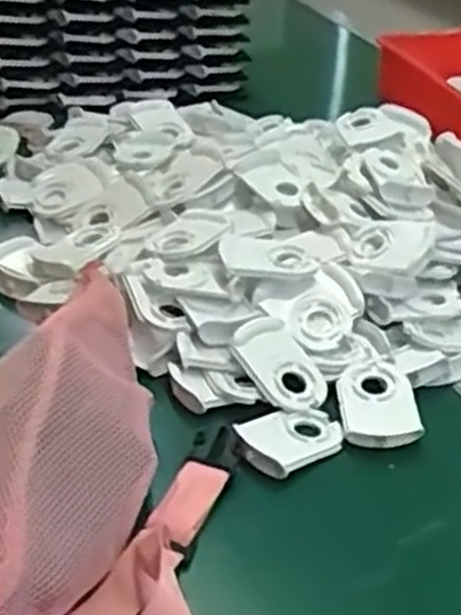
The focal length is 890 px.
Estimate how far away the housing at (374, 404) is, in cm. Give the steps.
Opposite edges: (338, 406), (417, 406)
True span ≈ 6.2 cm
Span in pixels = 417 - 338 = 79 px
Depth = focal length · true span / span in pixels = 890 · 6.2 / 79 = 69.8 cm
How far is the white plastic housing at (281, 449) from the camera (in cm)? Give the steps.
Opposite edges: (241, 455), (339, 424)
True span ≈ 7.6 cm
Span in pixels = √((339 - 241)² + (455 - 424)²) = 103 px
Depth = focal length · true span / span in pixels = 890 · 7.6 / 103 = 65.7 cm
